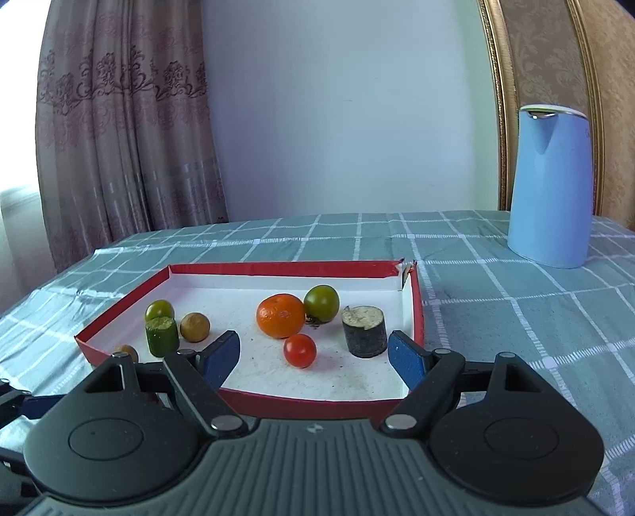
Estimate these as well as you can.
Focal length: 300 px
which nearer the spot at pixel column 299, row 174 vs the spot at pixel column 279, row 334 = the spot at pixel column 279, row 334
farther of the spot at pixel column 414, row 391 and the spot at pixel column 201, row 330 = the spot at pixel column 201, row 330
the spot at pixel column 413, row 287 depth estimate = 278 mm
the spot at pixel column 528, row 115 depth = 297 mm
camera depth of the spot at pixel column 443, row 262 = 385 mm
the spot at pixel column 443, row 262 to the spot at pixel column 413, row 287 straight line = 138 mm
